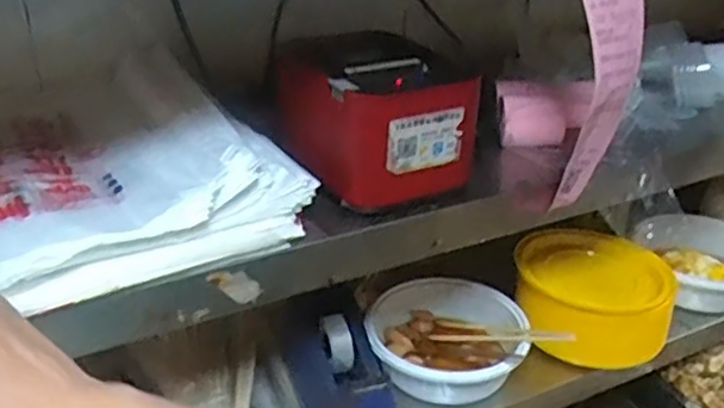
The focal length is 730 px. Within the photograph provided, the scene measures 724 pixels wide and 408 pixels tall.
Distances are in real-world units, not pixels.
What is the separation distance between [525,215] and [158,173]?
310mm

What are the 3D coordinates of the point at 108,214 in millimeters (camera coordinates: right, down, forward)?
(-173, 7, 498)

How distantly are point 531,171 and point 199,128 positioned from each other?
29.3cm

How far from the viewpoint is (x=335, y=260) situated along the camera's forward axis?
1.844ft

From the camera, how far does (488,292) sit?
32.19 inches

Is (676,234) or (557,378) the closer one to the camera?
(557,378)

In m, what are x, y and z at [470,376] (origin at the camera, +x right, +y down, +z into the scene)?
(0.108, 0.171, 0.720)

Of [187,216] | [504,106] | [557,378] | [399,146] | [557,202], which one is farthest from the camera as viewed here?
[557,378]

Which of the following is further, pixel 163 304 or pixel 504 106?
pixel 504 106

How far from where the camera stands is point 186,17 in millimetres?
716

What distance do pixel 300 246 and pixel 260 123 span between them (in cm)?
23.9

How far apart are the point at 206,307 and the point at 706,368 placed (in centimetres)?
72.1

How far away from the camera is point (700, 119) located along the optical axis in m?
0.81

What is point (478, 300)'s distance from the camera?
821 mm

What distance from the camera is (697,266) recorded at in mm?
911

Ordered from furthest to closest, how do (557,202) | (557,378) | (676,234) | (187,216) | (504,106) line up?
(676,234) → (557,378) → (504,106) → (557,202) → (187,216)

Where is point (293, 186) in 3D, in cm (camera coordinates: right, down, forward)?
(-5.1, -1.3, 53.6)

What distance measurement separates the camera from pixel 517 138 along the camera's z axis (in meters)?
0.67

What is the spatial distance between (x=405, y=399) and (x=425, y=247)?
0.710 ft

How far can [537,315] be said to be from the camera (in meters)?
0.79

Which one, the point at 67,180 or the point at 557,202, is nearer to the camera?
the point at 67,180

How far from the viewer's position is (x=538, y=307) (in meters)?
0.79

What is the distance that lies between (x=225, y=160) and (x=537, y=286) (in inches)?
16.11
